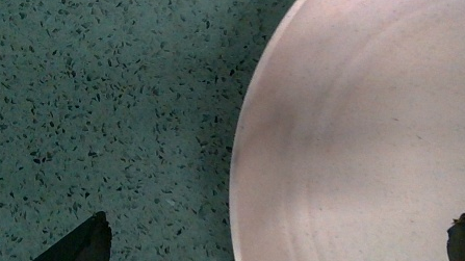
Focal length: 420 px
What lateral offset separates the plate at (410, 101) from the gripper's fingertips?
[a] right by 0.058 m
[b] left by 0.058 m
[a]
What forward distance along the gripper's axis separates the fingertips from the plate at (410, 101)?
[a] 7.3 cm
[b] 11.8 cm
[a]
